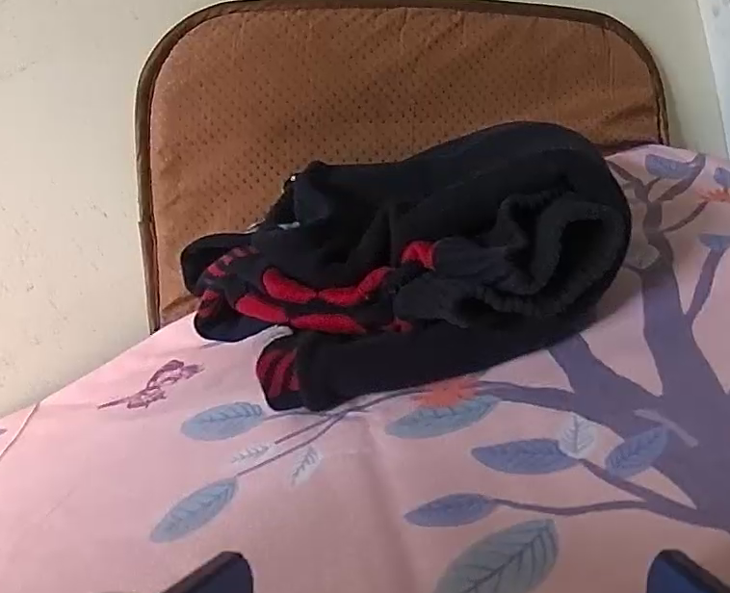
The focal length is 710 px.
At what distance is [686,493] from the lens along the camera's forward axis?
161mm

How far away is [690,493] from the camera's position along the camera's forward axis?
16.0cm

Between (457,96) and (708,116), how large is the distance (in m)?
0.223

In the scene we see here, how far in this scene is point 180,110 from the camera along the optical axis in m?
0.401

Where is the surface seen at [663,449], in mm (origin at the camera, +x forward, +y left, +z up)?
(180, -80, -40)

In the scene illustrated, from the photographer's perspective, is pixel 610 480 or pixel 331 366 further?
pixel 331 366

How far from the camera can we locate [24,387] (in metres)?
0.472

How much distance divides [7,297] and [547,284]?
0.369 m

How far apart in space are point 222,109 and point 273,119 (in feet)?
0.098

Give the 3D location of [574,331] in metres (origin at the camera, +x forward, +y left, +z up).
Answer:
(0.253, -0.075, -0.012)

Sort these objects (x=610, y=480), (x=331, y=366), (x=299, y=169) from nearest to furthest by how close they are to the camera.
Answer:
(x=610, y=480) < (x=331, y=366) < (x=299, y=169)

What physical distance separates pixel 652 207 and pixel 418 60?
0.166 meters

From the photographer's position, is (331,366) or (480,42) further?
(480,42)

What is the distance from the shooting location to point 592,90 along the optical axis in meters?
0.444

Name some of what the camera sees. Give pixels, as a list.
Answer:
- black-and-red garment (425, 266)

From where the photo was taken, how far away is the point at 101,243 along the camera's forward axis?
461 millimetres

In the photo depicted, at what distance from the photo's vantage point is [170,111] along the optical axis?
1.315 ft

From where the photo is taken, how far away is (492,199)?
275mm
